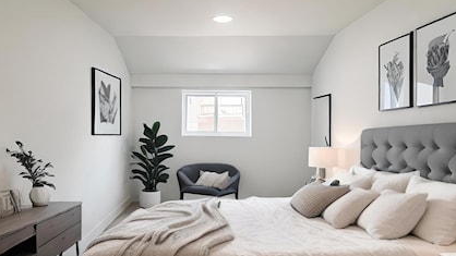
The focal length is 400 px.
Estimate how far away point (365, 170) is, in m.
3.947
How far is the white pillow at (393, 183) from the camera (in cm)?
311.7
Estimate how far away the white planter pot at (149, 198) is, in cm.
619.5
